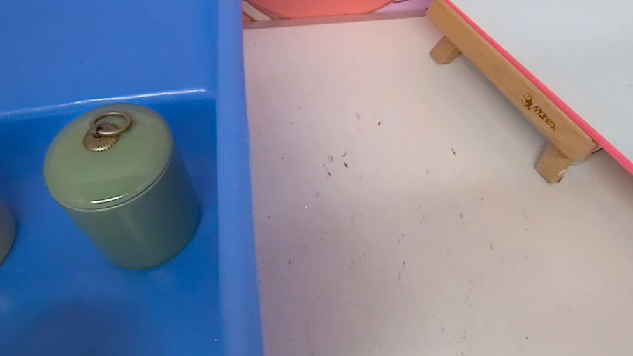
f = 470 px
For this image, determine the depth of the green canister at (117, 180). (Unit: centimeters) ~29.0 centimeters
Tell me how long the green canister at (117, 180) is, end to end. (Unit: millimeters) ~111 millimeters
